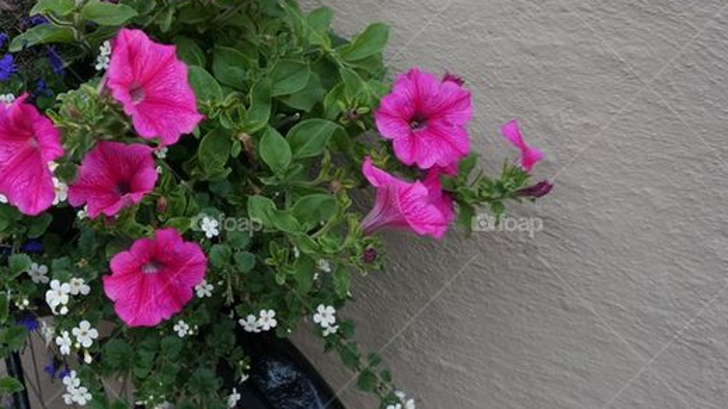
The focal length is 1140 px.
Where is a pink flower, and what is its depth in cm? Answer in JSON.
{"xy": [20, 154], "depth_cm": 102.9}
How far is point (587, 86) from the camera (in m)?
1.14
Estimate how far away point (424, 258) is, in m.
1.27
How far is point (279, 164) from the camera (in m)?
1.06
